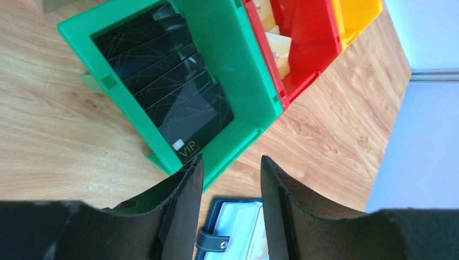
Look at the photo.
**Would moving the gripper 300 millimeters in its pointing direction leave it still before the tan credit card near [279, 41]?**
No

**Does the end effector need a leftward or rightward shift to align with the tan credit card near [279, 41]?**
right

